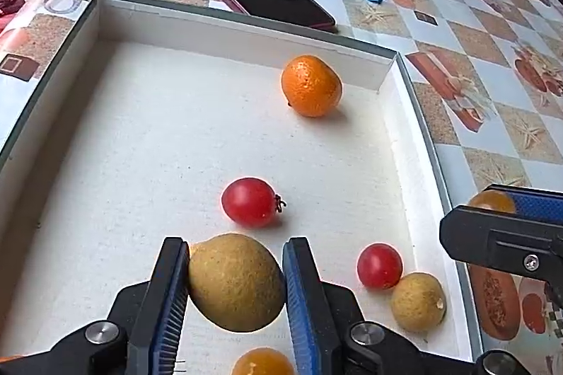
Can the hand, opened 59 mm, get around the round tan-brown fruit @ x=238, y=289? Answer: Yep
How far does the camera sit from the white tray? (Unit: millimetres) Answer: 253 mm
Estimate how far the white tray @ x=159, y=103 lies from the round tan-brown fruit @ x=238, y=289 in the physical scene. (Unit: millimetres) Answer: 166 mm
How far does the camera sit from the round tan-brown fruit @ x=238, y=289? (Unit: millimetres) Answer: 104 mm
